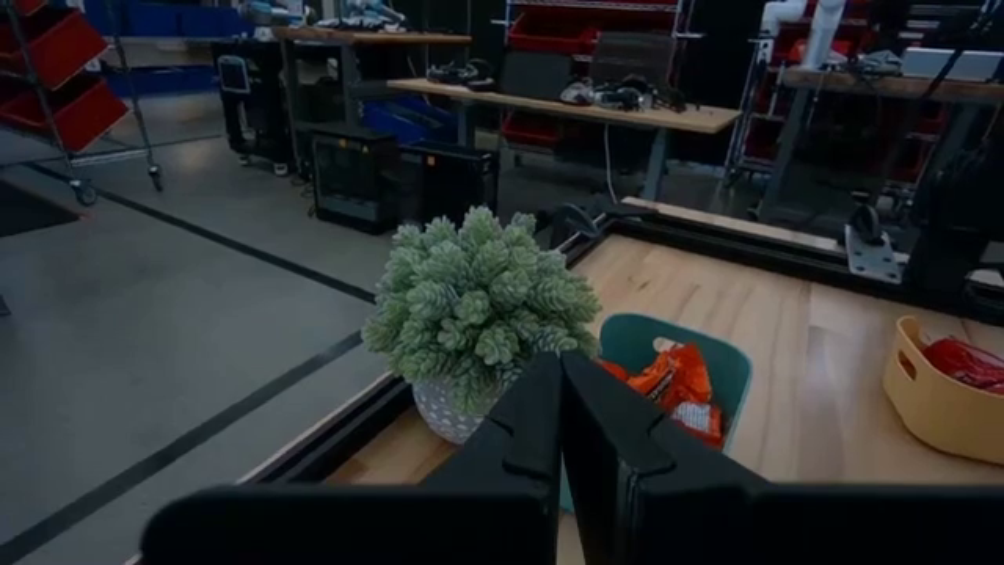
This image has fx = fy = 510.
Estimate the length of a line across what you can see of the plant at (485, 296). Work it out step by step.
Physical span ≈ 12.5 cm
Edges: (378, 352), (562, 256)
Span in the image = sqrt((562 - 378)^2 + (352 - 256)^2) = 208 px
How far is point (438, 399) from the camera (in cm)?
29.9
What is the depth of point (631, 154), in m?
2.73
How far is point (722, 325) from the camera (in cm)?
49.6
